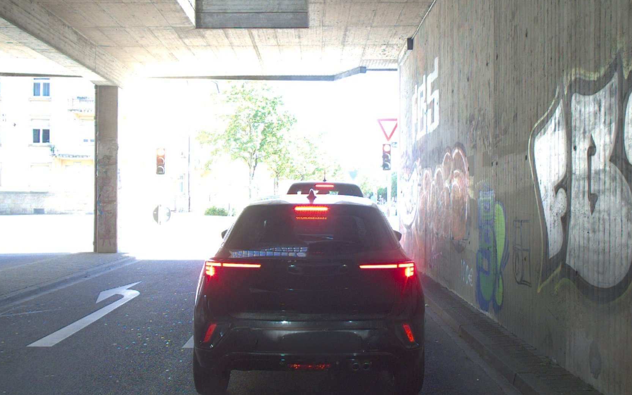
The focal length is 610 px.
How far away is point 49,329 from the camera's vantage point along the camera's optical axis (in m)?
7.15

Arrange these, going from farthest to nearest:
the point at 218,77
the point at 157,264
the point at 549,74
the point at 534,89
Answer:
the point at 218,77 > the point at 157,264 > the point at 534,89 > the point at 549,74

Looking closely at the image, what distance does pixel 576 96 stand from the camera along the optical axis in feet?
16.8

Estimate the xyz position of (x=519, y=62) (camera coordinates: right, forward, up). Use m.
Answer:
(2.21, 6.57, 1.40)

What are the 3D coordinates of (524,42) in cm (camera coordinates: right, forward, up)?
(222, 641, 157)

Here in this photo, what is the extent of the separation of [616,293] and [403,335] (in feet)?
5.27

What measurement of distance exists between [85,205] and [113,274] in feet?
125

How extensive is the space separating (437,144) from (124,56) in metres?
8.23

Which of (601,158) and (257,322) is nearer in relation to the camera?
(257,322)

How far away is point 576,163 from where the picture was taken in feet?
16.8

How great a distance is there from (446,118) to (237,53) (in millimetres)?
6484

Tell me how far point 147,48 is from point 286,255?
1111 centimetres

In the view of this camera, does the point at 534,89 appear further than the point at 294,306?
Yes

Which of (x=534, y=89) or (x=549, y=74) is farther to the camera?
(x=534, y=89)

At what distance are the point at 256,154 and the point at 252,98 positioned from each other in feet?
23.4

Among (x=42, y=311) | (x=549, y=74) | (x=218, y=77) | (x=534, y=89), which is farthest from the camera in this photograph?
(x=218, y=77)

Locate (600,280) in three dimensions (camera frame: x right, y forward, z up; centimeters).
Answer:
(222, 469, -62)

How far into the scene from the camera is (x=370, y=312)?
4287 millimetres

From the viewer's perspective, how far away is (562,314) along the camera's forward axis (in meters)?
5.38

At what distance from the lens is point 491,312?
7.57m

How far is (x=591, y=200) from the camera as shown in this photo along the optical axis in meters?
4.88

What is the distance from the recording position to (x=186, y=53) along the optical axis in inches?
581

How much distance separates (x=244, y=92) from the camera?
55.0 metres
